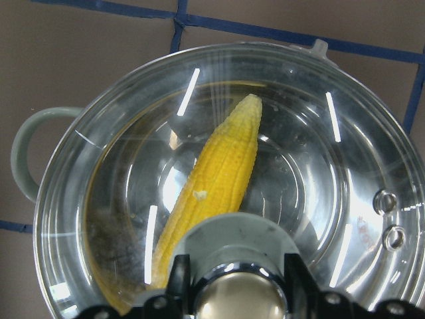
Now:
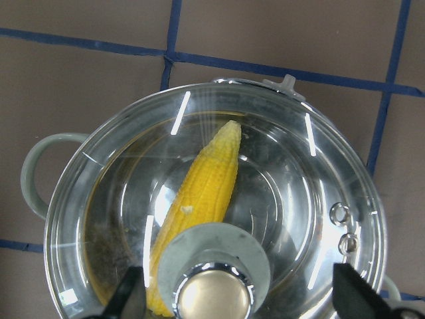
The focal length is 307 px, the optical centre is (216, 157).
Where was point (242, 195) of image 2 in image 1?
[259, 178]
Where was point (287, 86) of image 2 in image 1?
[319, 52]
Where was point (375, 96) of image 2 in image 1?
[410, 69]
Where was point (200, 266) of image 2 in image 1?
[222, 268]
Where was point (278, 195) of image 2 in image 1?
[300, 179]
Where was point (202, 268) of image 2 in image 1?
[225, 270]
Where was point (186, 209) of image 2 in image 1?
[199, 194]
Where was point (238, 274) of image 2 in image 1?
[268, 275]
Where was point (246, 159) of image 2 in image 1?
[265, 138]
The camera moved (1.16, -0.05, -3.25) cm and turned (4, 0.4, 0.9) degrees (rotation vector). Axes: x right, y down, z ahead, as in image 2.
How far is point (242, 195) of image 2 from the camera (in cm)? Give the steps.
In image 1: (259, 178)
Lens distortion: small
Corrected for the turn = (259, 178) rotated by (-4, -0.4, -0.9) degrees = (258, 199)
Shift in x = 258 - 242 = 16 px
Pixels from centre = 258 - 216 = 42 px
Depth = (focal length × move right - pixels from centre × move ahead) / shift = (307 × 1.16 - 42 × (-3.25)) / 16 = (356.12 - (-136.5)) / 16 = 492.62 / 16 = 30.8 cm
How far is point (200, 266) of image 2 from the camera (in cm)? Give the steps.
In image 1: (222, 268)
Lens distortion: small
Corrected for the turn = (222, 268) rotated by (-4, -0.4, -0.9) degrees = (222, 293)
Shift in y = 293 - 266 = 27 px
Pixels from centre = 293 - 157 = 136 px
Depth = (focal length × move down - pixels from centre × move ahead) / shift = (307 × (-0.05) - 136 × (-3.25)) / 27 = (-15.35 - (-442)) / 27 = 426.65 / 27 = 15.8 cm
